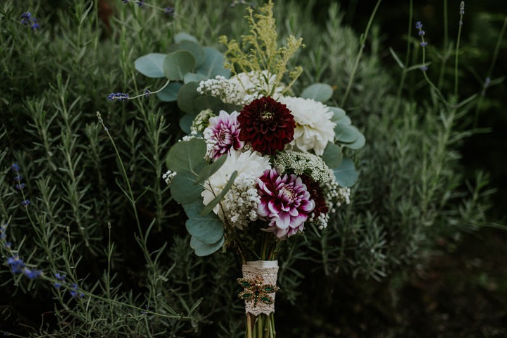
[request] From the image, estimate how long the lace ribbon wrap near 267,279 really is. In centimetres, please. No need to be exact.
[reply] Somewhere around 8 centimetres.
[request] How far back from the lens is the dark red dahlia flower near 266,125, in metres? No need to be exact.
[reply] About 0.82 metres.
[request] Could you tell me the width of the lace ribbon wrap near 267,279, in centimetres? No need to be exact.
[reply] About 5 centimetres, judging by the image.
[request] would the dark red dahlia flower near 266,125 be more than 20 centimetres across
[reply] No
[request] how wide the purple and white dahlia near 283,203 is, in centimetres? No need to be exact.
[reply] Looks like 8 centimetres.
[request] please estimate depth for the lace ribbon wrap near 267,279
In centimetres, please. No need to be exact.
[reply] Somewhere near 86 centimetres.
